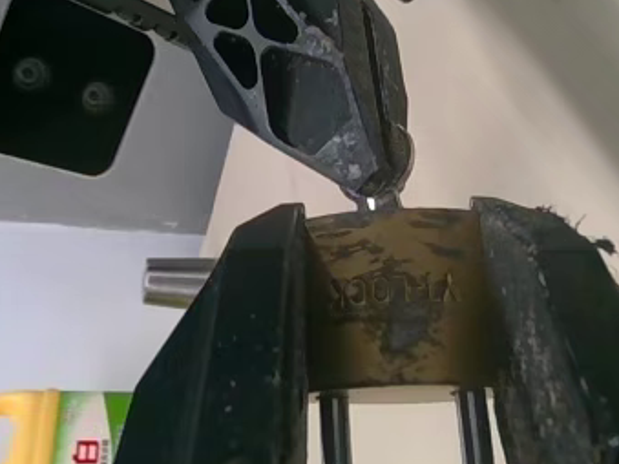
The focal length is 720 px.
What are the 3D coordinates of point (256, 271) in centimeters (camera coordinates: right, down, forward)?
(-0.6, 0.4, 8.0)

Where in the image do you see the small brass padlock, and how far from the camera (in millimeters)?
(389, 309), 89 millimeters

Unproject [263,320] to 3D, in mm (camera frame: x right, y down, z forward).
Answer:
(-4, 9, 72)

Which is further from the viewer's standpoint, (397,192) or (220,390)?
(397,192)

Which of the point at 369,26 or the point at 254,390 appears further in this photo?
the point at 369,26

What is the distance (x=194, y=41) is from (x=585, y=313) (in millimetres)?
89

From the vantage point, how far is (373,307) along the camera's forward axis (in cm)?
8.9

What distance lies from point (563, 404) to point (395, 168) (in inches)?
1.85

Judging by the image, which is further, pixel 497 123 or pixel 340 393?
pixel 497 123

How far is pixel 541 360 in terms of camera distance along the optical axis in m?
0.071

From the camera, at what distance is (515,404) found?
3.17 inches

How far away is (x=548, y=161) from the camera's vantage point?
20.4 centimetres

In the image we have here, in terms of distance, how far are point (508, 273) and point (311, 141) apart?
0.038 meters

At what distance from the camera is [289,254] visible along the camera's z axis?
84mm

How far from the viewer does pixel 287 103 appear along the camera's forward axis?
108mm

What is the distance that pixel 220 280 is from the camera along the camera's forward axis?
80 mm

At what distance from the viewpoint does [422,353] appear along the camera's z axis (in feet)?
0.288

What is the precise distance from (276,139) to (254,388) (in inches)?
2.15

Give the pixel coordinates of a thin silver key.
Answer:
[377,200]
